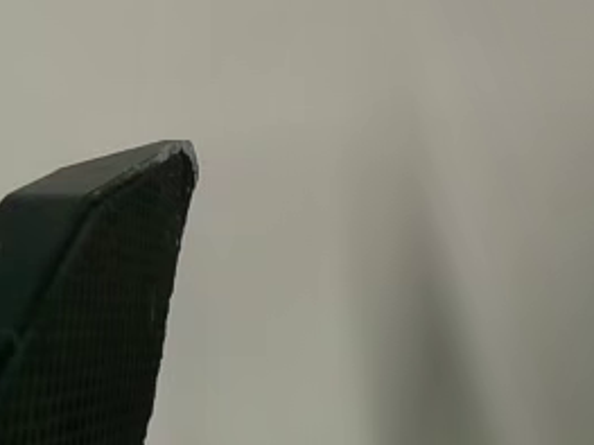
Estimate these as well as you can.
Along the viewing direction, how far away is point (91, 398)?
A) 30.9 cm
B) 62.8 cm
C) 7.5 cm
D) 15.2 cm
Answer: C) 7.5 cm
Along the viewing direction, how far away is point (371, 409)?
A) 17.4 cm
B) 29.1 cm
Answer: A) 17.4 cm
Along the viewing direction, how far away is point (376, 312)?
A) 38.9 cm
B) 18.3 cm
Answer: B) 18.3 cm
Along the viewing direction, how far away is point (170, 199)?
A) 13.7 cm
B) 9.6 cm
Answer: B) 9.6 cm
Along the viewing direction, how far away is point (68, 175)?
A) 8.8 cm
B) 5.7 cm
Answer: A) 8.8 cm
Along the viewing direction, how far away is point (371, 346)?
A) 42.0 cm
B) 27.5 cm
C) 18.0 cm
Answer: C) 18.0 cm
